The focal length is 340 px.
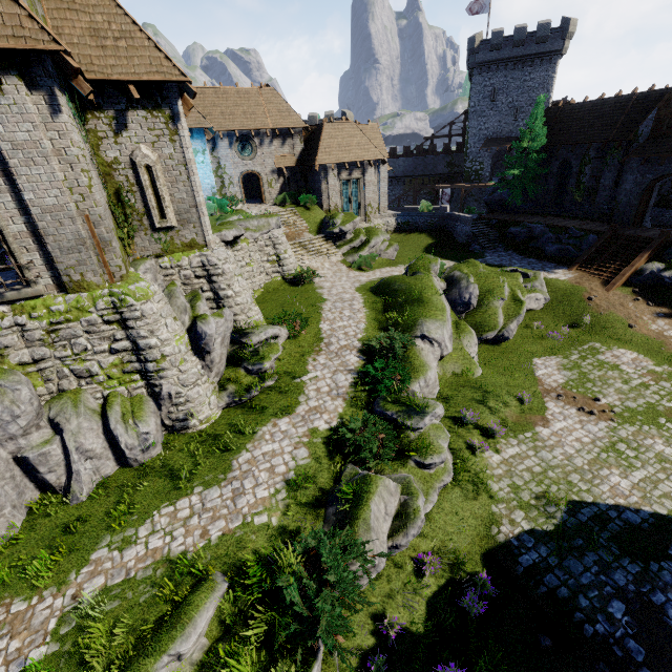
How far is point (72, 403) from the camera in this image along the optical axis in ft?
32.9

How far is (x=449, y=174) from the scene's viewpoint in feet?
172

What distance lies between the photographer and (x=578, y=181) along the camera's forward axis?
30.3 m

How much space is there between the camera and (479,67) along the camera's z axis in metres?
43.9

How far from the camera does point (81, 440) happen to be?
32.0 ft

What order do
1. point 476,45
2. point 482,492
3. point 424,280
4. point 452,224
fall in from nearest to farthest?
1. point 482,492
2. point 424,280
3. point 452,224
4. point 476,45

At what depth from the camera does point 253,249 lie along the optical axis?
20.8m

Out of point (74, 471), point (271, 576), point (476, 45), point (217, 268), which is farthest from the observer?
point (476, 45)

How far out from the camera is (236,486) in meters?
9.72

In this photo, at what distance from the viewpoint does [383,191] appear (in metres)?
36.3

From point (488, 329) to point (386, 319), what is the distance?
20.4ft

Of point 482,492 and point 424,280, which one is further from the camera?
point 424,280

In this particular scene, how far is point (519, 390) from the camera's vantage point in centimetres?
1552

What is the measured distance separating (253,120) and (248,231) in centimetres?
1447

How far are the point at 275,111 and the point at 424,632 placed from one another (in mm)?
34829

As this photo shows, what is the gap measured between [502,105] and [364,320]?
4587 cm

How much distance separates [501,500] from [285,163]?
30493 mm

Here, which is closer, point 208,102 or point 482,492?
point 482,492

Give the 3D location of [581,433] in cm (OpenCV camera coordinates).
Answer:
(967, 383, 1326)

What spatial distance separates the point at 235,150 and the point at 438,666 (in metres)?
33.4

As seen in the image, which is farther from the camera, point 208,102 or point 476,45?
point 476,45

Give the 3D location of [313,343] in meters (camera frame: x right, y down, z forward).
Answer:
(-1.07, 0.37, 15.98)

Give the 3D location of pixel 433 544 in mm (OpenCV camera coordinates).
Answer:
(2848, 6111, 9852)
